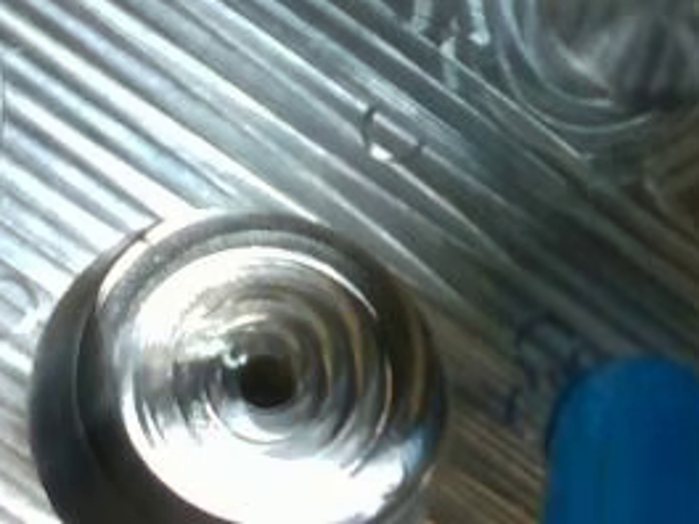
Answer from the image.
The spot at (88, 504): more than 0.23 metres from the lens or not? No
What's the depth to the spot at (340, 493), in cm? ~16.8 centimetres
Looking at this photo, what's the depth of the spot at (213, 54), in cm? ~16.1 centimetres
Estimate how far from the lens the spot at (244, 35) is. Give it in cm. ~16.0 centimetres
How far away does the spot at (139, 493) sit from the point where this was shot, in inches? ~6.6 inches
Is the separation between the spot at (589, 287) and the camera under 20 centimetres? Yes
